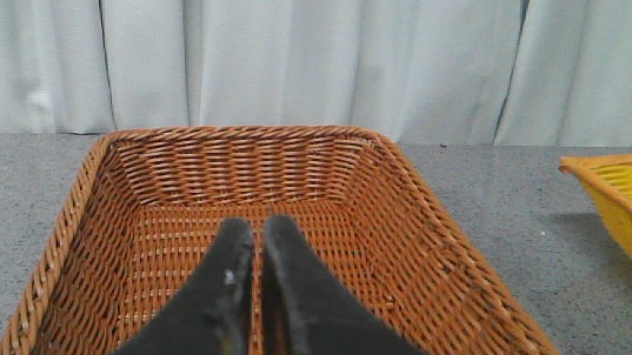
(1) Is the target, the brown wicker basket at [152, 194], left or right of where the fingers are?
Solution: From what I can see, left.
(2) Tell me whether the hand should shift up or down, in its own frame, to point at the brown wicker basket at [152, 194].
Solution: It's down in the gripper's frame.
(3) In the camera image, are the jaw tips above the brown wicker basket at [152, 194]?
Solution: No.
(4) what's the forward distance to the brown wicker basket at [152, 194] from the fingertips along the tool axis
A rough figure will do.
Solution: Approximately 13 in.
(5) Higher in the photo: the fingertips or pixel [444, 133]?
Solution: Pixel [444, 133] is higher in the photo.
